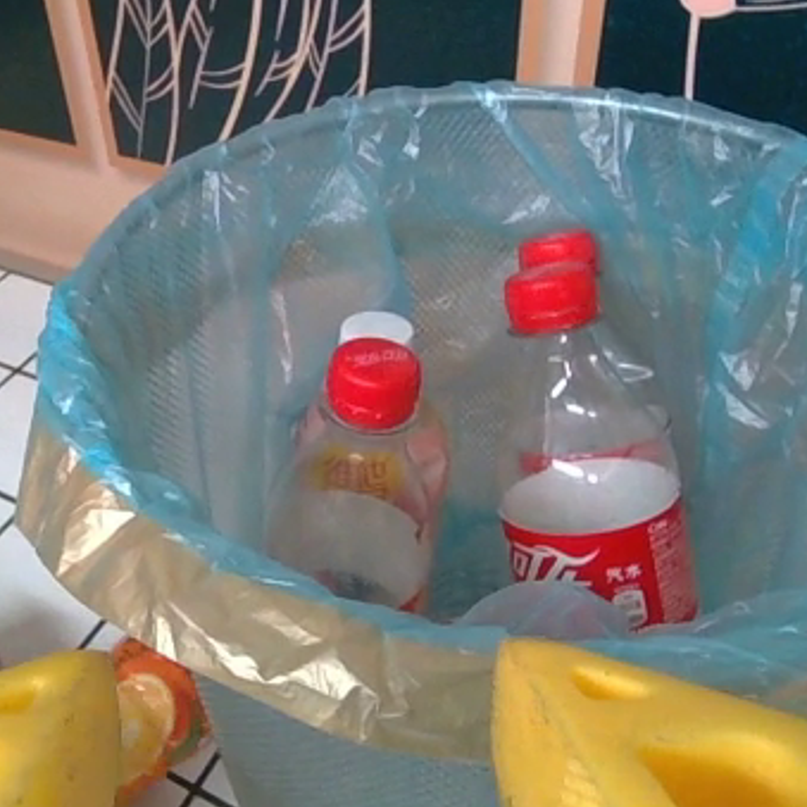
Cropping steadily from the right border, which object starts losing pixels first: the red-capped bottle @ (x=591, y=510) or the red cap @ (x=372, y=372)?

the red-capped bottle

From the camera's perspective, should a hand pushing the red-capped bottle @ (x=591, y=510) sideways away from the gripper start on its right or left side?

left

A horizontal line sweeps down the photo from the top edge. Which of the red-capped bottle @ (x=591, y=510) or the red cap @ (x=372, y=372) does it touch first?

the red cap

